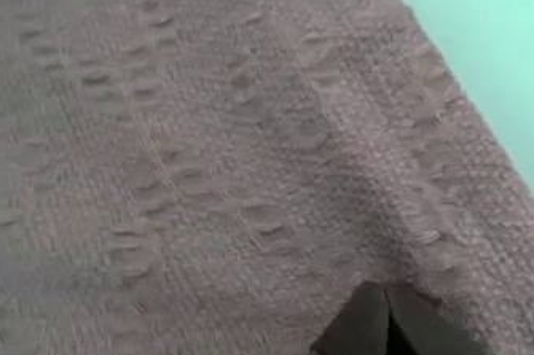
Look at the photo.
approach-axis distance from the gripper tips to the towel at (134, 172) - 1.2 cm.
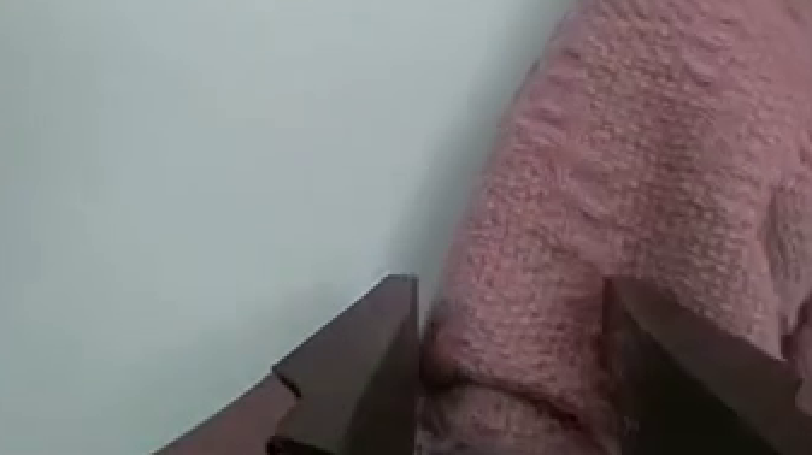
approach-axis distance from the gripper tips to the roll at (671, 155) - 2.7 cm.
